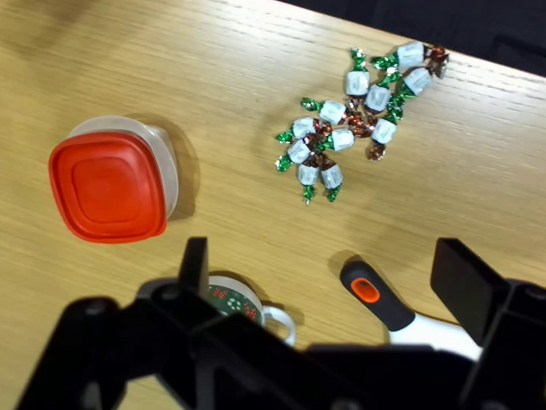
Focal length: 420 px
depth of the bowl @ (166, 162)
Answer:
400 mm
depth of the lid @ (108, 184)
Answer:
401 mm
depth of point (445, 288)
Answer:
155 mm
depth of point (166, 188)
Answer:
404 mm
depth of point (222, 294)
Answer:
467 mm
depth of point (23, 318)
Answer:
587 mm
